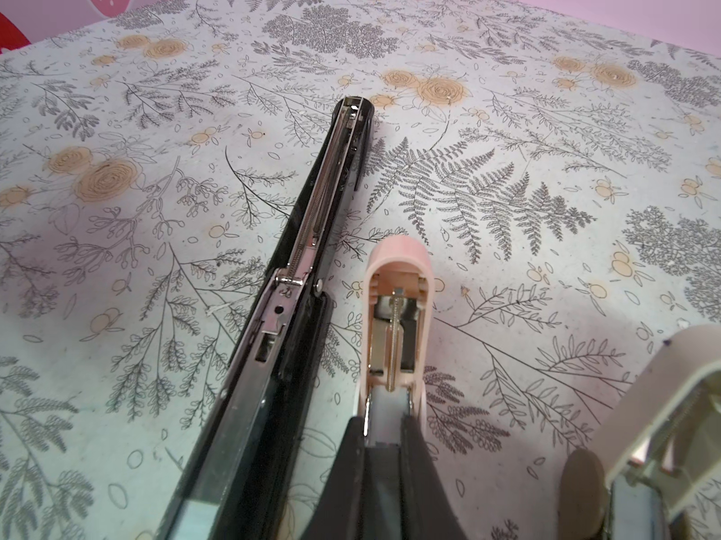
Check whether the distance from the camera to pixel (259, 106) exceeds 0.6 m.
=> No.
In the actual world, the beige stapler at (705, 374) is how far from the long black stapler at (312, 243)?
=> 0.142 m.
The pink stapler at (398, 261) and pixel (370, 321): distance?
=> 0.022 m.
At what distance from the camera does the long black stapler at (312, 243) appear?
=> 0.151 m.
